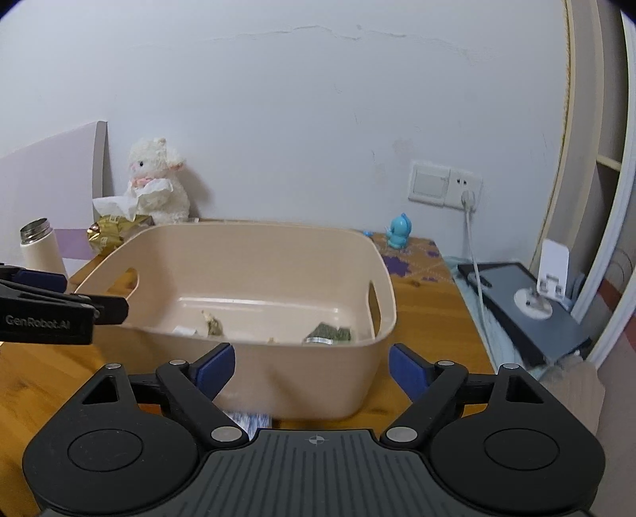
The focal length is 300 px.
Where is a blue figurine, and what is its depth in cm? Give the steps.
Pixel: (398, 232)
Endpoints: (393, 248), (403, 213)
Apparent size = √((403 - 393)² + (248 - 213)²) = 36 px
Physical size ≈ 7.6 cm
Depth = focal length × physical size / apparent size = 300 × 7.6 / 36 = 63.3 cm
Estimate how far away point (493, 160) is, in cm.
55.7
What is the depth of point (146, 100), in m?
0.553
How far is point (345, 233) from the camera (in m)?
0.362
